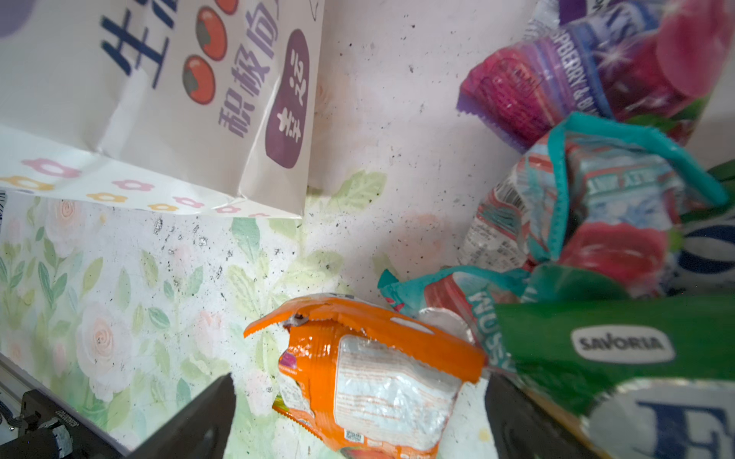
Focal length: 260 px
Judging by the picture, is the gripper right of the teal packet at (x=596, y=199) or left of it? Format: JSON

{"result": "left"}

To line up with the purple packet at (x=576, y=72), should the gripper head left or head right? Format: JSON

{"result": "right"}

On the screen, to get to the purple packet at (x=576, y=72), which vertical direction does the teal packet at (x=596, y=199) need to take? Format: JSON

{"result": "up"}

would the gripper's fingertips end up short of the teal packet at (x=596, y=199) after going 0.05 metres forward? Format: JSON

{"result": false}

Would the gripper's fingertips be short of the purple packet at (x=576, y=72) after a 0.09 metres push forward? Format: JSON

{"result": false}

